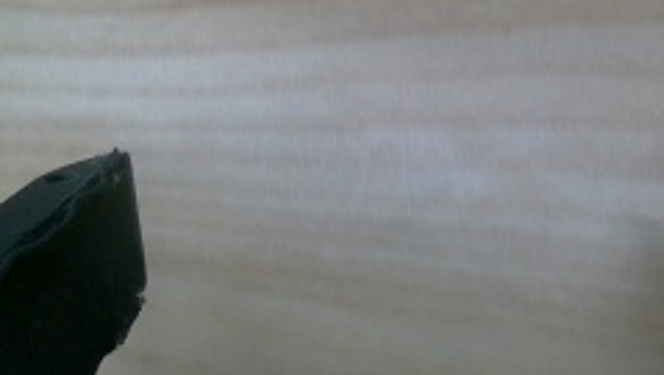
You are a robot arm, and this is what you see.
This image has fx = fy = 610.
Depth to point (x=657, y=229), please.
10.4 cm from the camera.
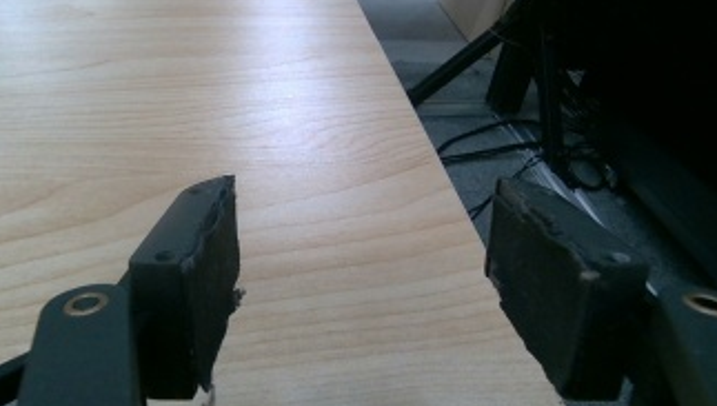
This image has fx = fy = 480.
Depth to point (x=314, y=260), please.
15.5 cm from the camera.
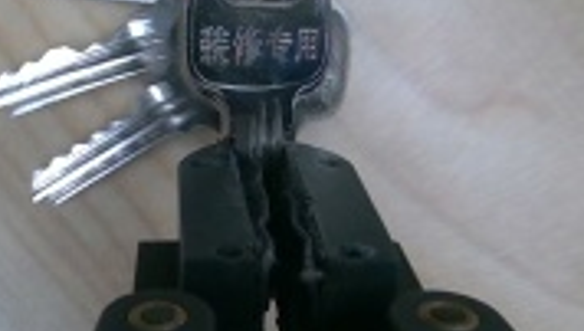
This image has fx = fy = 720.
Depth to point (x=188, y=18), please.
10.5 cm from the camera.
